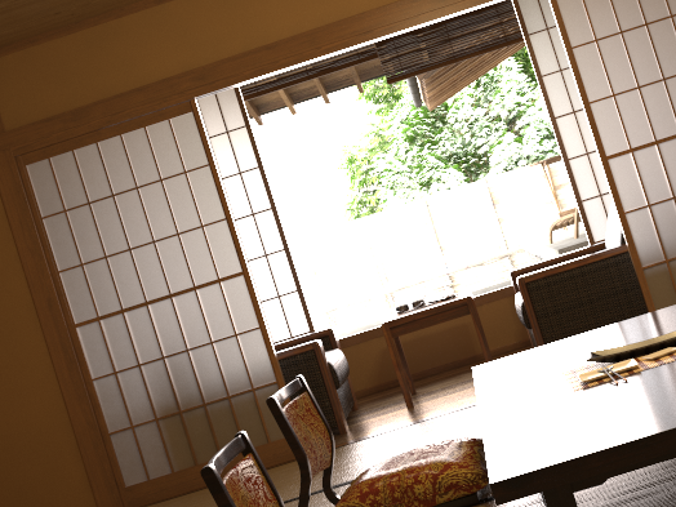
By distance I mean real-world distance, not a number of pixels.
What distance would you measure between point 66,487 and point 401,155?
44.8 ft

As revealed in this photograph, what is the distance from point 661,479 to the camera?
345 cm

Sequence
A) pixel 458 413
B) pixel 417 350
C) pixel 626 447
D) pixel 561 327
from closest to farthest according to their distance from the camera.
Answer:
pixel 626 447 < pixel 458 413 < pixel 561 327 < pixel 417 350

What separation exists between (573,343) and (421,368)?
3.29m

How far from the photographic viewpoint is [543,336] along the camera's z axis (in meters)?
6.14

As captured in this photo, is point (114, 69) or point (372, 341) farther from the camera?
point (372, 341)

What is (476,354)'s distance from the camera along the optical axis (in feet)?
24.6

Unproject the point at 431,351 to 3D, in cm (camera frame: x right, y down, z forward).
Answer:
(62, 64, 753)

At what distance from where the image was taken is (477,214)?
13531 mm

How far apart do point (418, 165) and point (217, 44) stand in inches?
472

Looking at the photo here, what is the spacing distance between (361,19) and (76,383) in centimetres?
239

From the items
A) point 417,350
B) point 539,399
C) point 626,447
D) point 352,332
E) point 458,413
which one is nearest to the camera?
point 626,447

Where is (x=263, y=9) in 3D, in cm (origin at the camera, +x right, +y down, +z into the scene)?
(-38, -126, 588)

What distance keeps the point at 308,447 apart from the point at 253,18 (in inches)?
102

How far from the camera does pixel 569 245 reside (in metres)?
8.47

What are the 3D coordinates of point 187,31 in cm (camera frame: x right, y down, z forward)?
(-78, -115, 593)

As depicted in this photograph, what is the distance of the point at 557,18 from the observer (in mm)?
5755

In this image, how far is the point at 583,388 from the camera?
3326mm

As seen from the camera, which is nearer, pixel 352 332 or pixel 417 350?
pixel 417 350

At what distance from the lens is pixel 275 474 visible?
5721 mm

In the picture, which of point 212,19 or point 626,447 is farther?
point 212,19

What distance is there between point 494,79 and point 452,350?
1173 centimetres

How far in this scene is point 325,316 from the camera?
470 inches
